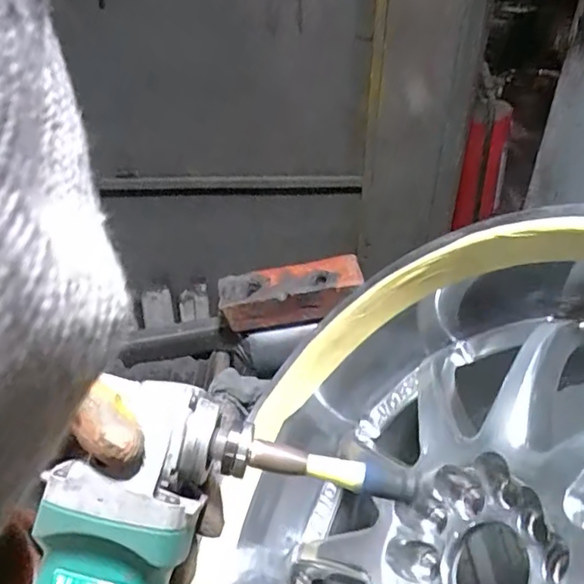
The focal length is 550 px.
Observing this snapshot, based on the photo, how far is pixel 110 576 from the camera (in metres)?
0.246

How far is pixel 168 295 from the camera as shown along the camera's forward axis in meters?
1.622

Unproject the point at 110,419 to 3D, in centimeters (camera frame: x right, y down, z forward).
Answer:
(-8.1, 5.7, 24.3)

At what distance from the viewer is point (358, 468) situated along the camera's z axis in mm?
278

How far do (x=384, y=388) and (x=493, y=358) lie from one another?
110 millimetres

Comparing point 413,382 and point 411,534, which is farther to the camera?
point 413,382

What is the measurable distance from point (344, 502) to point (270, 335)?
21.7 cm

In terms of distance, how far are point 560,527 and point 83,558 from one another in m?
0.259

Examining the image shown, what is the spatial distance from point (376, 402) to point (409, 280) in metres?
0.143

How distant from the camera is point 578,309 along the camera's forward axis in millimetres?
437

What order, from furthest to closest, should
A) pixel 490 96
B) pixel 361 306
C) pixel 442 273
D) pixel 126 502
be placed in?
pixel 490 96 > pixel 361 306 > pixel 442 273 > pixel 126 502

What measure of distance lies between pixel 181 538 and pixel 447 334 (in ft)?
1.120

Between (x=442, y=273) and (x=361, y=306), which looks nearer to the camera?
(x=442, y=273)

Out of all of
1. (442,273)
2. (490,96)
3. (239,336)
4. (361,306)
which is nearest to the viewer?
(442,273)

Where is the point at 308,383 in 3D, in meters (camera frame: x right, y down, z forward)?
(0.017, 0.091, 0.547)

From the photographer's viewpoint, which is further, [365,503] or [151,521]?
[365,503]

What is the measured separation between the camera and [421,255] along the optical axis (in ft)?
1.581

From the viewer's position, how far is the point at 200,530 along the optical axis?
0.300 meters

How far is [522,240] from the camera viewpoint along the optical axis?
1.330ft

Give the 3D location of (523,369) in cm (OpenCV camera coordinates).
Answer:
(17.1, 5.7, 40.7)

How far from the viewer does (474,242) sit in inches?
17.19

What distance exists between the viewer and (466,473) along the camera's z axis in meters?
0.394

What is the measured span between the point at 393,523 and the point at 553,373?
6.31 inches
